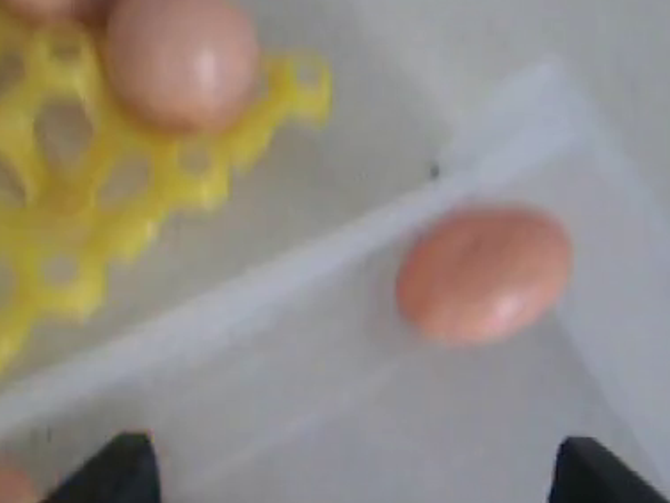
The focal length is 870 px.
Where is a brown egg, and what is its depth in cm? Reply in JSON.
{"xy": [484, 274], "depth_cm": 25.2}
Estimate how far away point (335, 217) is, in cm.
29.6
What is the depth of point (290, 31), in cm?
31.4
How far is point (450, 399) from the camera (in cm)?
29.1
